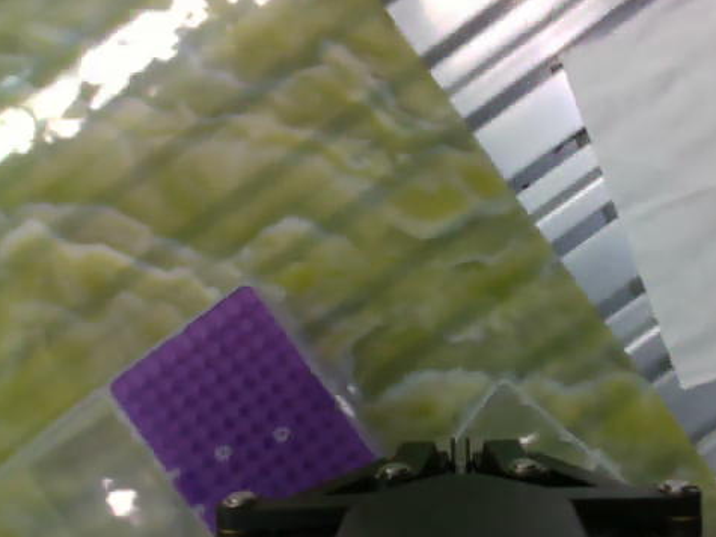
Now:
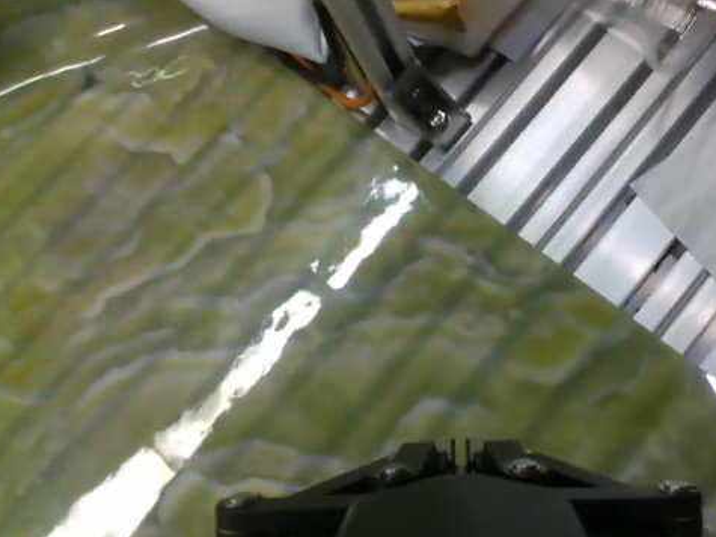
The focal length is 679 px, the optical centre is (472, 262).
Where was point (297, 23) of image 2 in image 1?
out of view
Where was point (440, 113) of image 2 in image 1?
out of view
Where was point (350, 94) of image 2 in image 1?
out of view
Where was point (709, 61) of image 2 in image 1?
out of view
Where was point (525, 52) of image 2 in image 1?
out of view
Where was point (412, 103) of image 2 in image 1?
out of view
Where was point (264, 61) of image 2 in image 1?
out of view
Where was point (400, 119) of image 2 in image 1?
out of view
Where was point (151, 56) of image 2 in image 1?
out of view
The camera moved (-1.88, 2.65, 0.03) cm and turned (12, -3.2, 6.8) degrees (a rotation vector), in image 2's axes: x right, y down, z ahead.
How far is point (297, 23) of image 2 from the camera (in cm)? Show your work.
Same point in image 1: out of view, so can't triangulate
Estimated depth ≈ 42.3 cm
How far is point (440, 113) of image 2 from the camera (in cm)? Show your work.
Same point in image 1: out of view, so can't triangulate
Estimated depth ≈ 40.9 cm
